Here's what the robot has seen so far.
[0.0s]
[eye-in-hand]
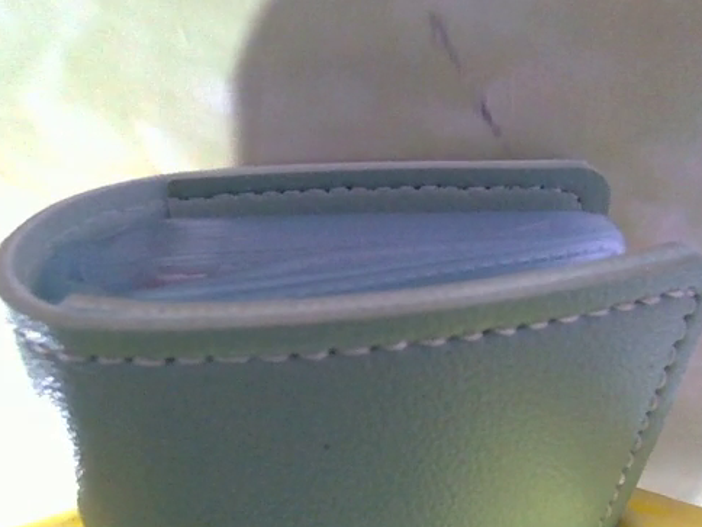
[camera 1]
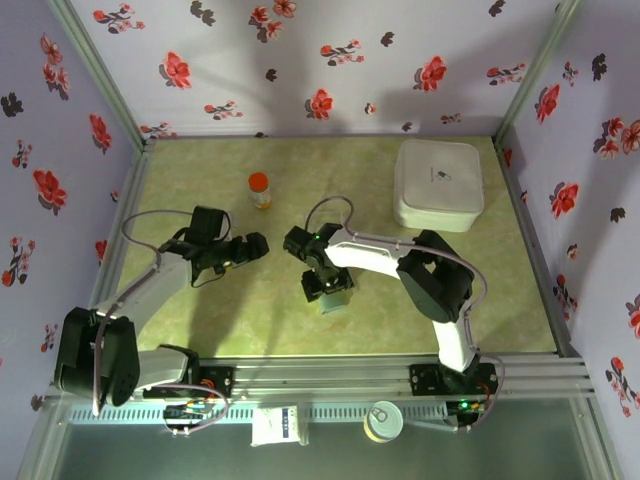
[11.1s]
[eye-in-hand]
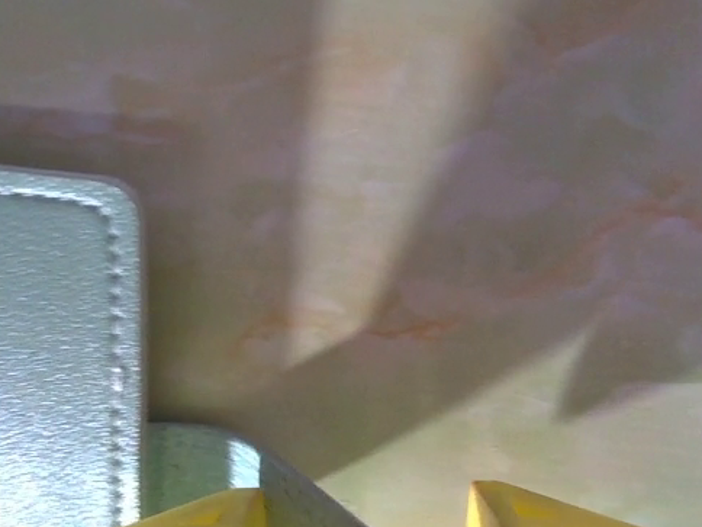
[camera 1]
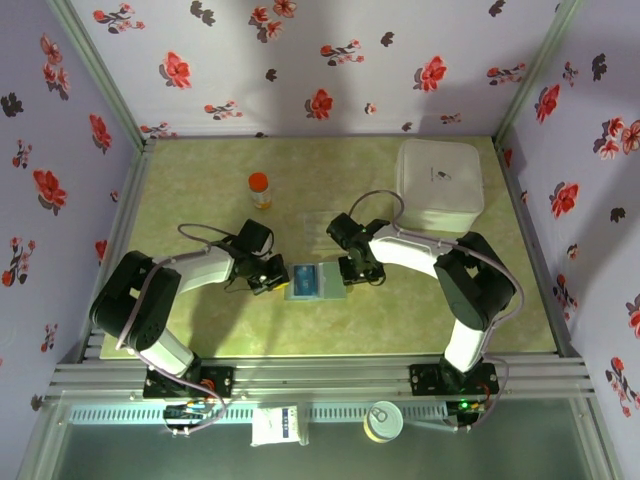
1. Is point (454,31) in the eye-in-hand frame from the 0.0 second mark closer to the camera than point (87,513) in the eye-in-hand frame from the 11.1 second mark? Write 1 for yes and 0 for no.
1
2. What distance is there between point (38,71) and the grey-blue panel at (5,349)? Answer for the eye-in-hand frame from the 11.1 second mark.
4.3 cm
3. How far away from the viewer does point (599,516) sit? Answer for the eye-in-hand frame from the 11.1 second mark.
7.4 cm
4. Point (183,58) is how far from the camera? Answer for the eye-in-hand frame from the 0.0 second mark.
7.2 cm
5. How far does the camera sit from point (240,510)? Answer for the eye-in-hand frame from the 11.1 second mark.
7.9 cm
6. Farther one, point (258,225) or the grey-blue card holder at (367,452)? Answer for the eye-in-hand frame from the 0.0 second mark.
Point (258,225)
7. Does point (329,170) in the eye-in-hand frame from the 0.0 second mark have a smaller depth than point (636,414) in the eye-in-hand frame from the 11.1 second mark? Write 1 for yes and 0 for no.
1
